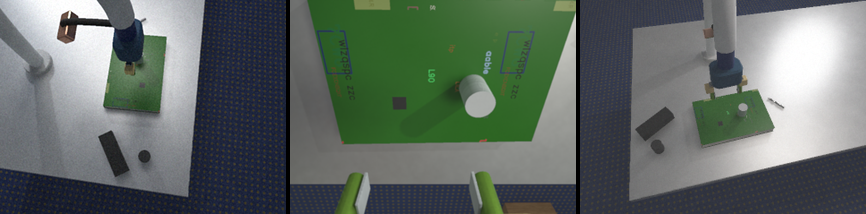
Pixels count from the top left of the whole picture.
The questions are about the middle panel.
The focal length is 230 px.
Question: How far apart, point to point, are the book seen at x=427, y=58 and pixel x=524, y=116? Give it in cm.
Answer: 14.2

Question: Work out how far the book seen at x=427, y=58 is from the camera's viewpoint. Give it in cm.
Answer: 24.5

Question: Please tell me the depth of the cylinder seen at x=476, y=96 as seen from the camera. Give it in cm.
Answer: 22.8

